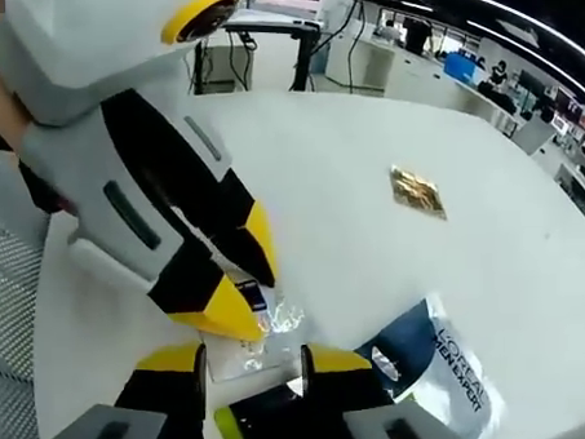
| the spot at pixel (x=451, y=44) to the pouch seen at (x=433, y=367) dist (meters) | 5.626 |
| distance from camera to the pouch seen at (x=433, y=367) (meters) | 0.132 |
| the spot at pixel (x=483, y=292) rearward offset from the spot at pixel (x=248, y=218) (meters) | 0.055 |
